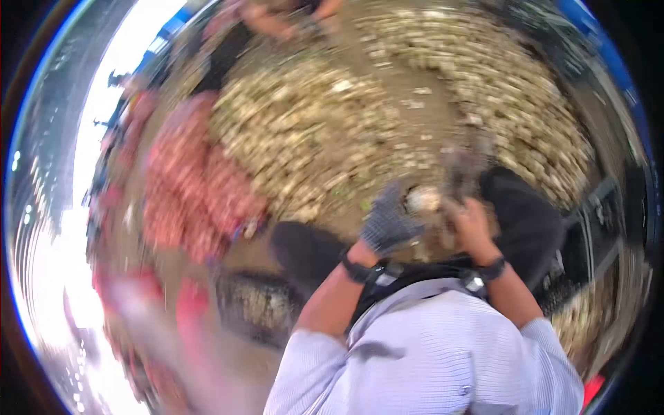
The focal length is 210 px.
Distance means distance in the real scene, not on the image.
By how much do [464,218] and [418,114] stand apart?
0.614m

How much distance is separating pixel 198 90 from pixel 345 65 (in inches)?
33.98

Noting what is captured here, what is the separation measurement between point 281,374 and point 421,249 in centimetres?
65.7

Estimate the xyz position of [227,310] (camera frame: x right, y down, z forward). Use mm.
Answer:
(-554, 493, 919)

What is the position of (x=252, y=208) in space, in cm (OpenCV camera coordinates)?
(-33.7, -3.1, 83.3)

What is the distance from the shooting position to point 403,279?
45.2 centimetres

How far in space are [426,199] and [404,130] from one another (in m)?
0.573

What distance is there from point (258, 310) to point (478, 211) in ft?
3.102

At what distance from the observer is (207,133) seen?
2.365ft

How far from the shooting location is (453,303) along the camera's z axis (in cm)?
27.9

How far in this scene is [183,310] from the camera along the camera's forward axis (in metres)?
1.092

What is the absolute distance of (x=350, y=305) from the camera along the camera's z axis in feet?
1.200

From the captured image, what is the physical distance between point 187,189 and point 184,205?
0.091 metres

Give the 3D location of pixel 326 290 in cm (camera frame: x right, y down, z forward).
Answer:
(-1.4, 12.7, 34.6)

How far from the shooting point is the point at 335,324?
352mm

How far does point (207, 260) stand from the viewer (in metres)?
0.970

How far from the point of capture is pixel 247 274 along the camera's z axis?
90.6cm

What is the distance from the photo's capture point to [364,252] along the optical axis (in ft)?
1.084
